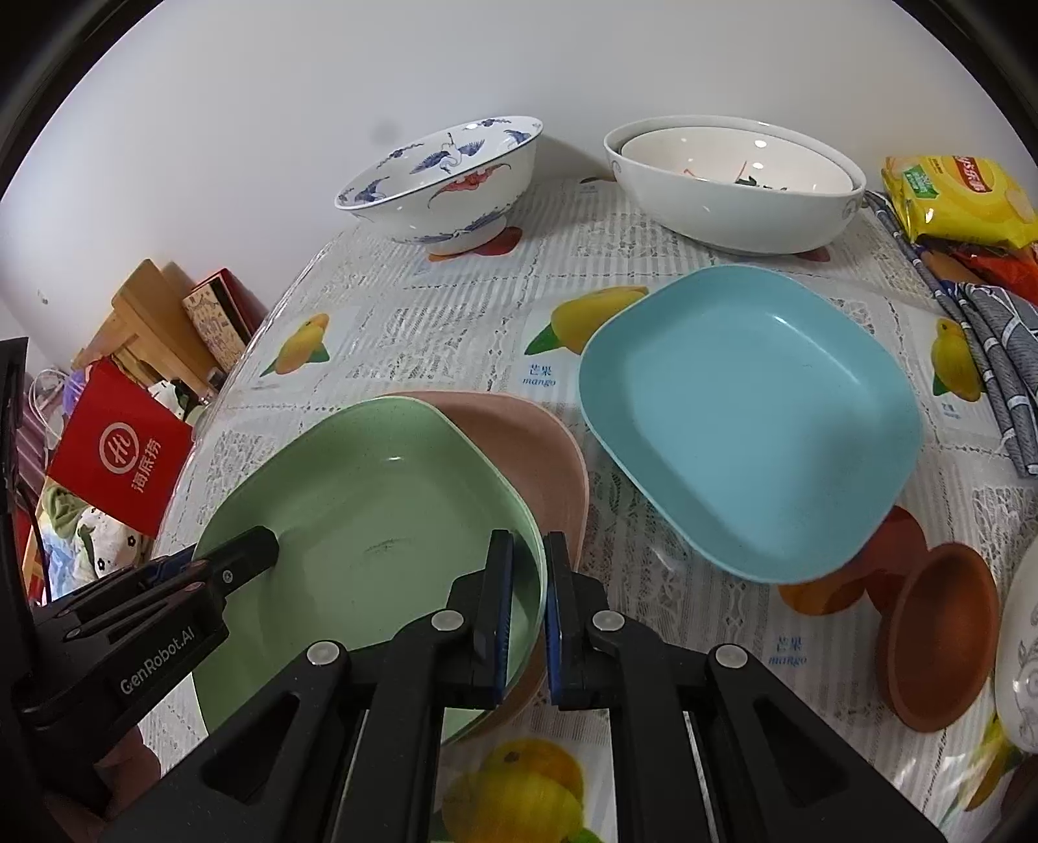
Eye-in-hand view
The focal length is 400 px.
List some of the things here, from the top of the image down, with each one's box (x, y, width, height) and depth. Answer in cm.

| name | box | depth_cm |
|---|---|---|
| white bowl | [604, 115, 261, 139] | 15.6 |
| white bowl | [335, 116, 207, 138] | 21.9 |
| blue plate | [579, 265, 342, 318] | 15.1 |
| pink plate | [396, 390, 193, 345] | 15.8 |

